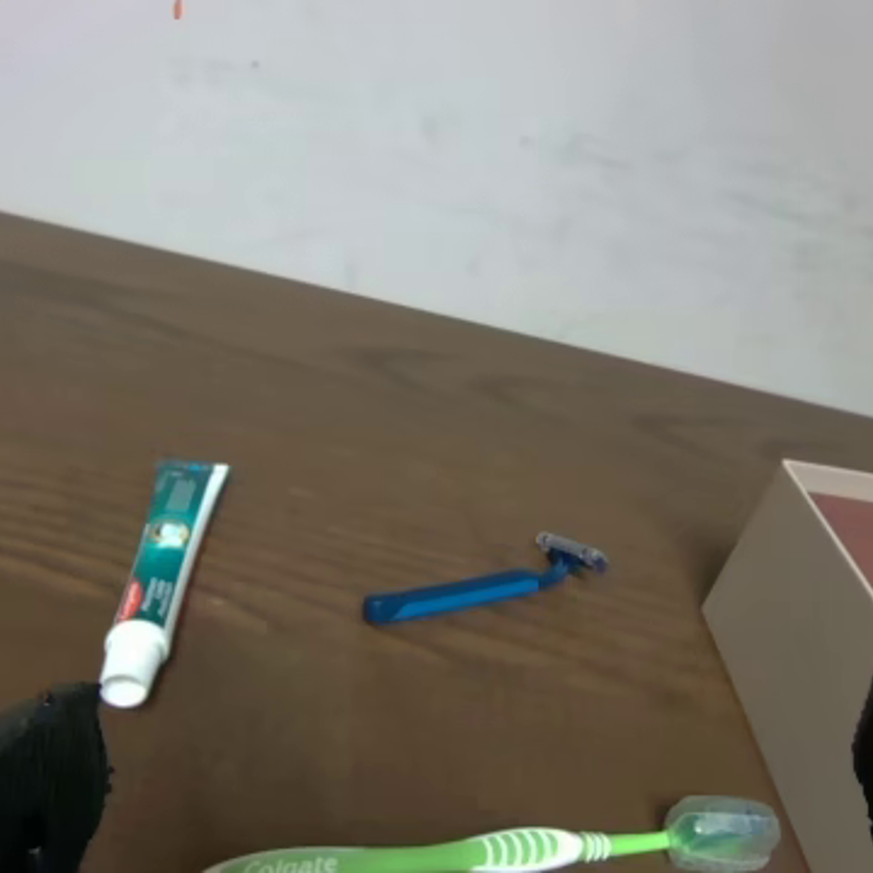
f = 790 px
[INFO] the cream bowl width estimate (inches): not in view
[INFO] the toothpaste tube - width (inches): 0.9
